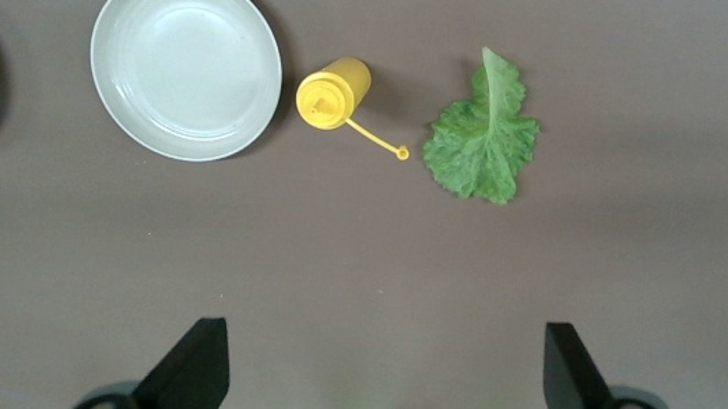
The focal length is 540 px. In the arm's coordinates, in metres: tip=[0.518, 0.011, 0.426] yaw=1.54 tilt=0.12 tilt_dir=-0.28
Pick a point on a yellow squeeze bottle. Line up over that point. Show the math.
Yellow squeeze bottle: at (331, 92)
Going straight down, the gripper lands at: (424, 102)
Gap right in the picture ≈ -0.069 m
Gap up in the picture ≈ 0.033 m
Picture right, in the arm's axes = (cos(yaw), sin(yaw)) = (cos(1.54), sin(1.54)) = (0.031, 1.000)
Picture up, in the arm's axes = (-sin(yaw), cos(yaw)) = (-1.000, 0.031)
Move = gap right × picture right + gap up × picture up = -0.069 × (0.031, 1.000) + 0.033 × (-1.000, 0.031) = (-0.035, -0.068) m
Target = tip + move = (0.518, 0.011) + (-0.035, -0.068) = (0.483, -0.057) m
Distance to move = √((-0.035)² + (-0.068)²) = 0.076 m
Lined up before the move (within 0.02 m)? 0.076 ≥ 0.02, so no
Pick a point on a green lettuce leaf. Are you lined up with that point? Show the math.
Green lettuce leaf: at (477, 150)
Going straight down, the gripper lands at: (424, 102)
Gap right in the picture ≈ 0.056 m
Gap up in the picture ≈ -0.048 m
Picture right, in the arm's axes = (cos(yaw), sin(yaw)) = (cos(1.54), sin(1.54)) = (0.031, 1.000)
Picture up, in the arm's axes = (-sin(yaw), cos(yaw)) = (-1.000, 0.031)
Move = gap right × picture right + gap up × picture up = 0.056 × (0.031, 1.000) + (-0.048) × (-1.000, 0.031) = (0.050, 0.055) m
Target = tip + move = (0.518, 0.011) + (0.050, 0.055) = (0.568, 0.066) m
Distance to move = √(0.050² + 0.055²) = 0.074 m
Lined up (within 0.02 m)? 0.074 ≥ 0.02, so no
